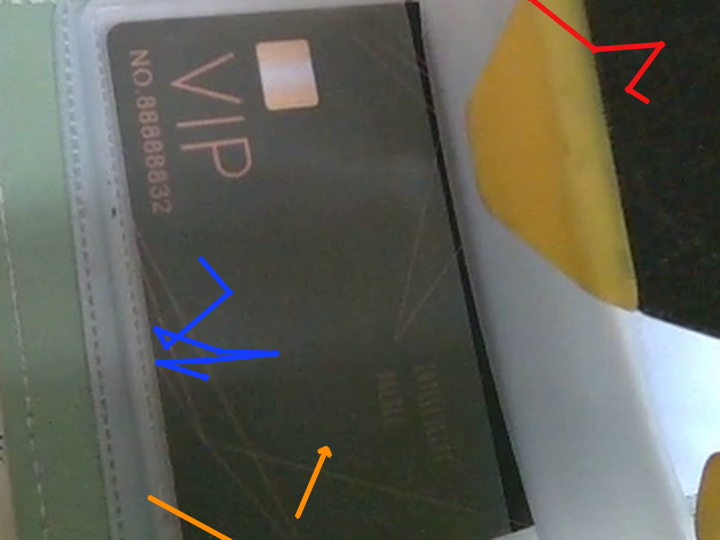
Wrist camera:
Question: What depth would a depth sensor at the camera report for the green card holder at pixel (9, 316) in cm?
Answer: 10.9

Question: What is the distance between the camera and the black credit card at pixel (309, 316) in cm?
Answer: 11.6

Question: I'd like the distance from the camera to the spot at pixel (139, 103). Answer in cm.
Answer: 11.3

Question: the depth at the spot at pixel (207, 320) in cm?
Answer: 11.3

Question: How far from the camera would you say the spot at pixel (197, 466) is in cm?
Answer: 11.1

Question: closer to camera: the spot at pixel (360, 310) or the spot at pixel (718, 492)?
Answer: spot at pixel (718, 492)

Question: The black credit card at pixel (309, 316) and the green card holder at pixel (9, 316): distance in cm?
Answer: 4.2

